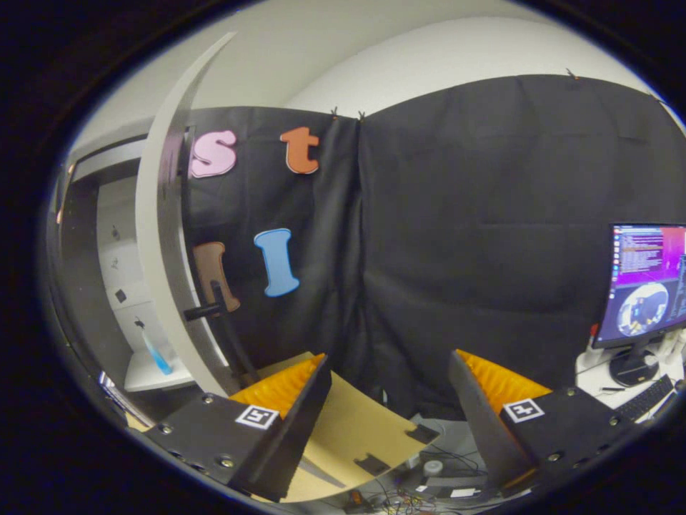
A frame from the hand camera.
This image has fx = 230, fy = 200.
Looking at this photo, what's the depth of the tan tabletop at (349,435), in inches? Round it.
18 inches.
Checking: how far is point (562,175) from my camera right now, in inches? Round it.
16 inches.
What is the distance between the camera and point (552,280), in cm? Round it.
49 centimetres.
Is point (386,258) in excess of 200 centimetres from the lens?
No.
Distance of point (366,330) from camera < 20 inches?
No.
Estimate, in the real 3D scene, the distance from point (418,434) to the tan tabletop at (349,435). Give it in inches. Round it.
8 inches.
